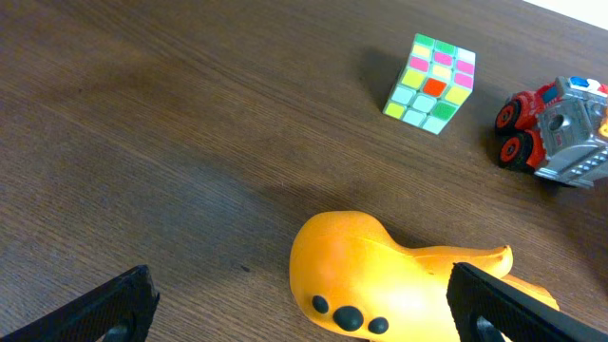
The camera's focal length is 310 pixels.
**If a robot that mixes up left and right were told to grab the one on the left in this view, which of the orange toy at (399, 279) or the truck at (560, 130) would it grab?
A) the orange toy
B) the truck**
B)

**Interpolating halfway from the truck at (560, 130) toward the orange toy at (399, 279), is the new point to the right or left of where you started?
A) left
B) right**
A)

**With y measured downward from the top of the image, whose center has the higher y number, the cube at (431, 85) or the orange toy at (399, 279)?
A) the orange toy
B) the cube**
A)

**With focus locked on the orange toy at (399, 279), does the cube at (431, 85) sit in front of the focus or behind the focus?
A) in front of the focus
B) behind the focus**
B)

**Does the cube at (431, 85) fail to be nearer the lens than the orange toy at (399, 279)?
A) yes
B) no**
A)

